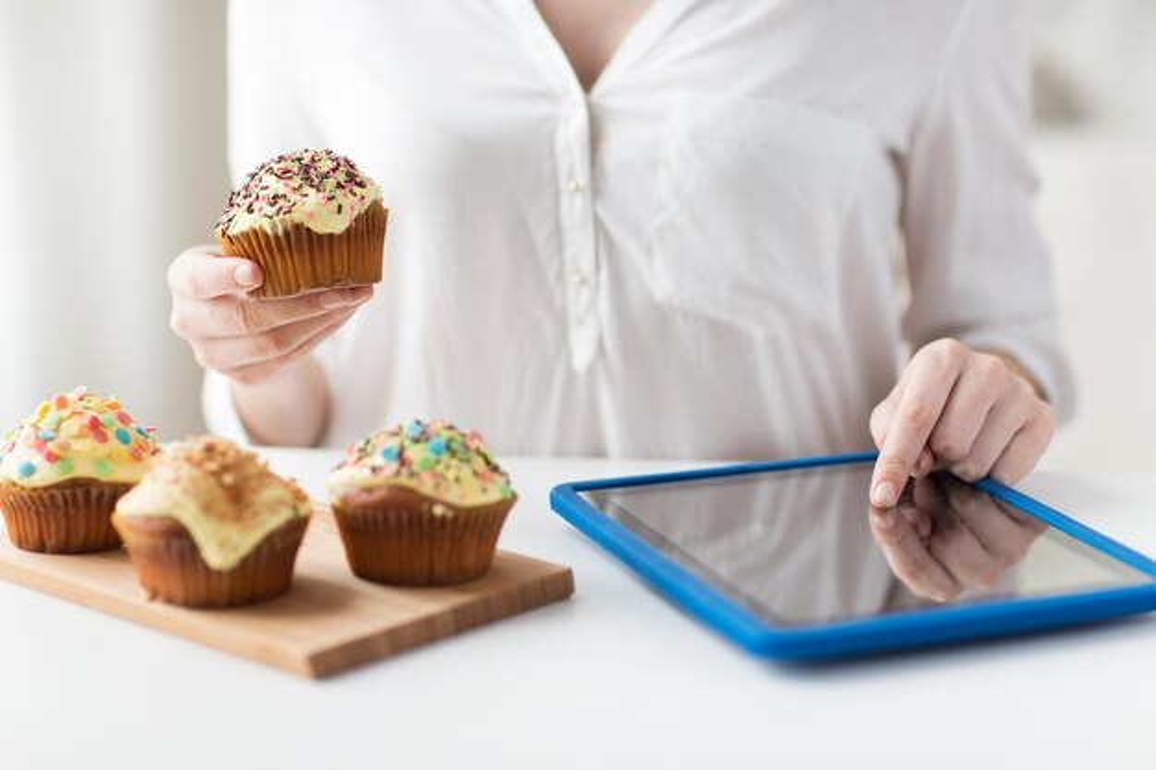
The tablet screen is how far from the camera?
767 millimetres
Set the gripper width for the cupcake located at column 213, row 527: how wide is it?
69 millimetres
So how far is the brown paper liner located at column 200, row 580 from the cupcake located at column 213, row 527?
20 millimetres
